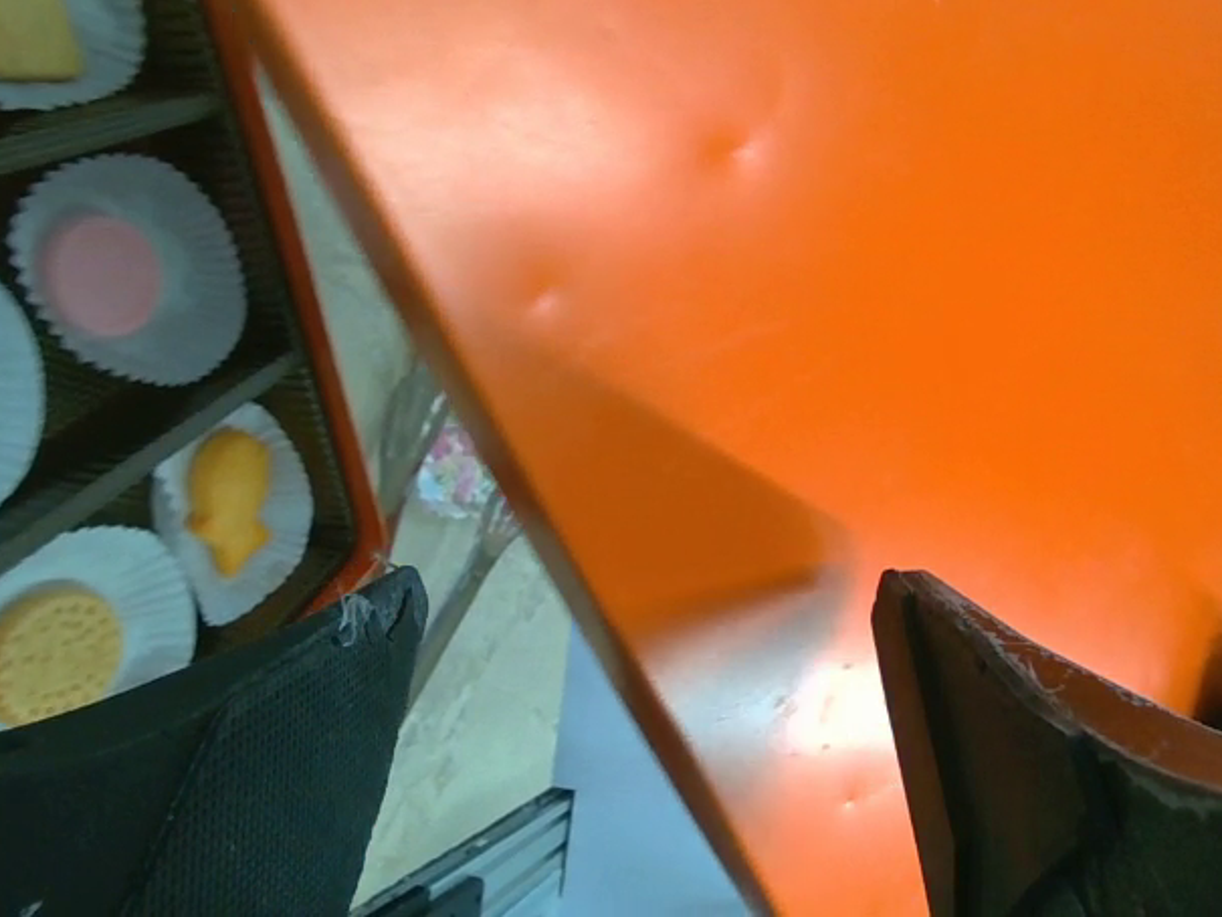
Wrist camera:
(1) Determine whether the pink cookie is wider than 2.3 cm.
Solution: Yes
(2) Depth reading at the pink cookie? Give it in cm. A rough figure will do.
Solution: Approx. 31 cm
